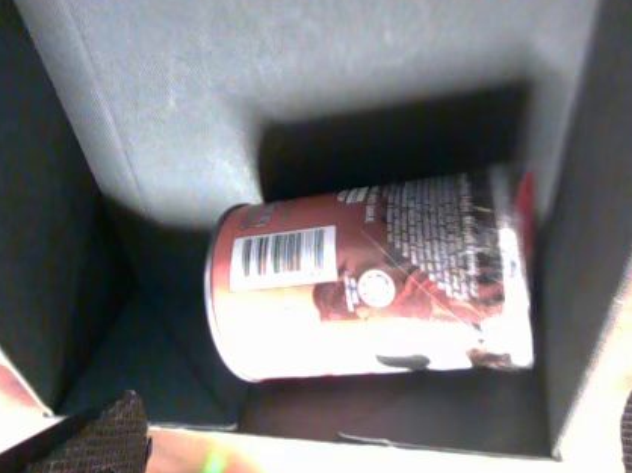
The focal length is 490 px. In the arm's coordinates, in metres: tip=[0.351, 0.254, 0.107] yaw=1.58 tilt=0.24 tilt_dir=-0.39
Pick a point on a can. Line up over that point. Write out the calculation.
Can: pixel (366, 278)
Spot straight below the gripper: (399, 223)
Gap right in the picture ≈ -0.009 m
Gap up in the picture ≈ -0.013 m
Picture right, in the arm's axes = (cos(yaw), sin(yaw)) = (cos(1.58), sin(1.58)) = (-0.009, 1.000)
Picture up, in the arm's axes = (-sin(yaw), cos(yaw)) = (-1.000, -0.009)
Move = gap right × picture right + gap up × picture up = -0.009 × (-0.009, 1.000) + (-0.013) × (-1.000, -0.009) = (0.013, -0.009) m
Target = tip + move = (0.351, 0.254) + (0.013, -0.009) = (0.364, 0.245) m
Length of the move = √(0.013² + (-0.009)²) = 0.016 m
Lined up before the move (within 0.02 m)? 0.016 < 0.02, so yes
